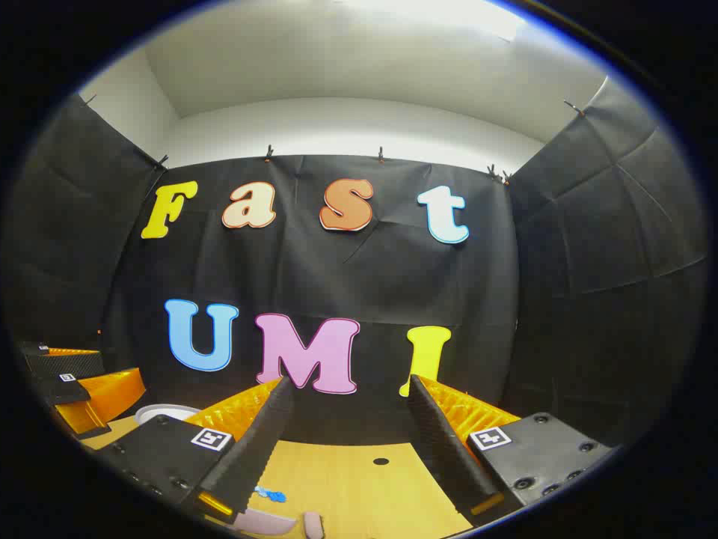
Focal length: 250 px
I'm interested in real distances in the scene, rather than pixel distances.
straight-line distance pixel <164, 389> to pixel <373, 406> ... 869 mm.
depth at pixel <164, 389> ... 621 mm.
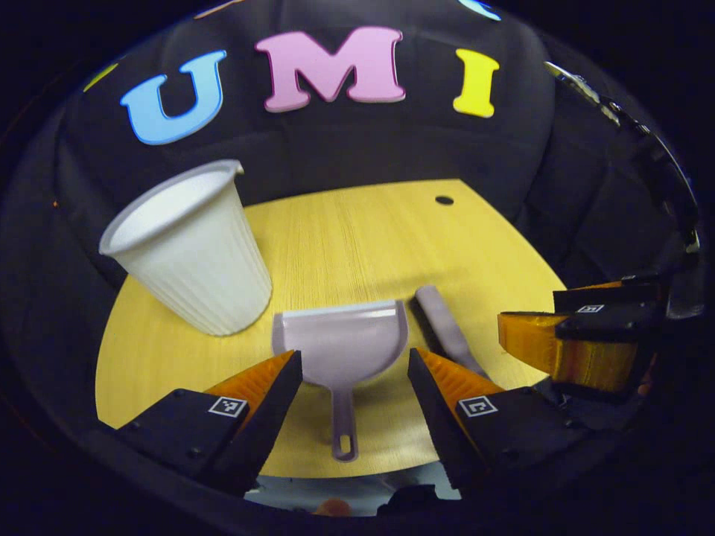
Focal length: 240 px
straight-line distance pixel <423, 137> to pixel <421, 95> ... 99 mm.
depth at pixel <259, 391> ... 89 mm.
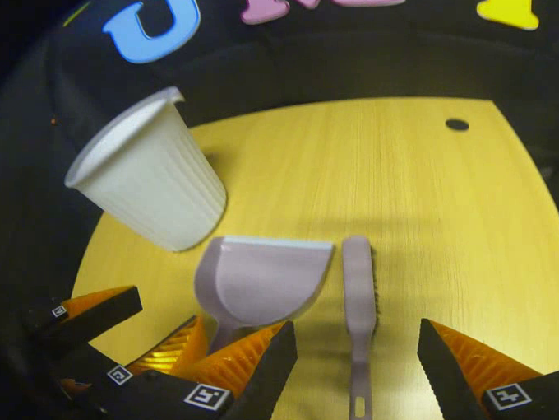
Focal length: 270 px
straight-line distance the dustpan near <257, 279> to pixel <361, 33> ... 583 mm.
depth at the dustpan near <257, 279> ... 371 mm.
